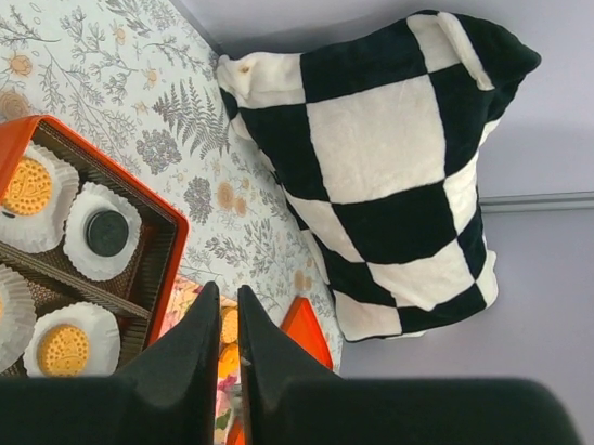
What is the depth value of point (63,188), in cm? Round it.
approximately 39 centimeters
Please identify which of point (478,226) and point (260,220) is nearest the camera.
point (260,220)
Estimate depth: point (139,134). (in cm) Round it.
approximately 50 centimeters
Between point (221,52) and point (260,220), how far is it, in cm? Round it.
approximately 26 centimeters
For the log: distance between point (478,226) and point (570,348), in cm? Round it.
approximately 30 centimeters
